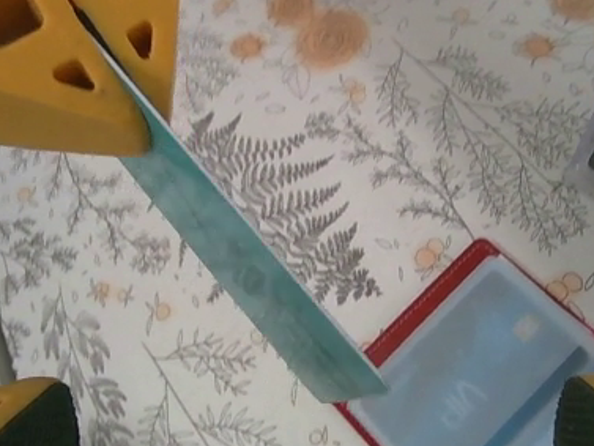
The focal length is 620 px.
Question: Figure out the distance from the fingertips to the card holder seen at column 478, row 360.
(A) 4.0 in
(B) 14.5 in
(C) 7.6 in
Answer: (C)

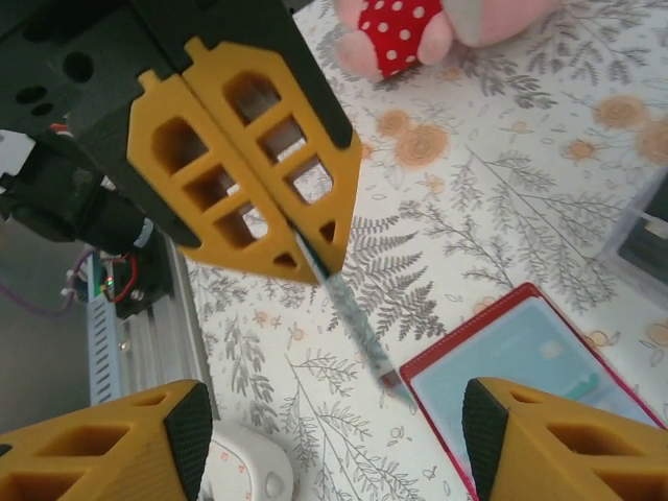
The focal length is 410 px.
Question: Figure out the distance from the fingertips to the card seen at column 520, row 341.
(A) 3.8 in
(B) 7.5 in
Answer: (B)

